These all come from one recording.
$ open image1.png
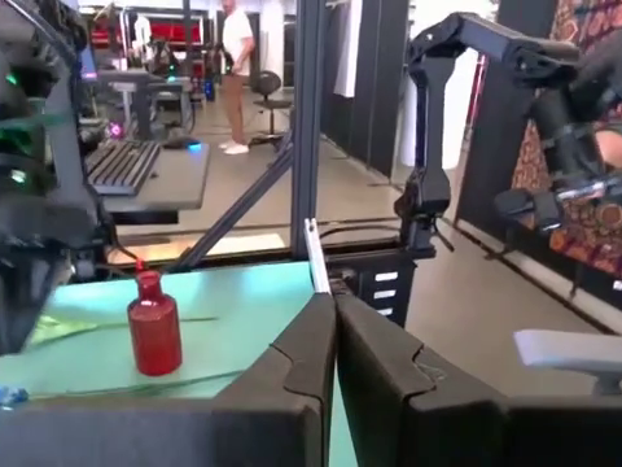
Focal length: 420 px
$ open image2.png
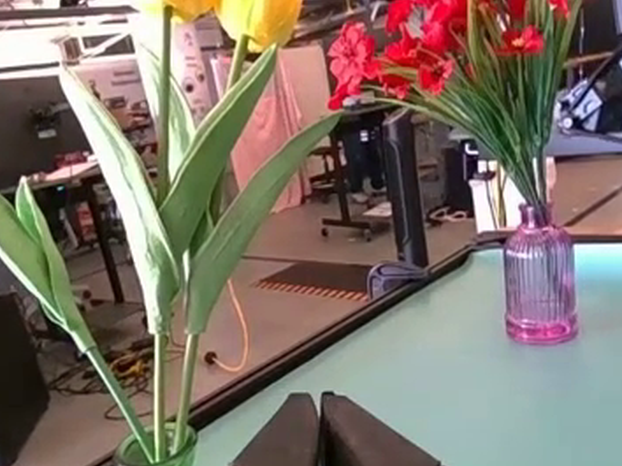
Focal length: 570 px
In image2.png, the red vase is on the right.
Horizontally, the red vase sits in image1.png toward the left.
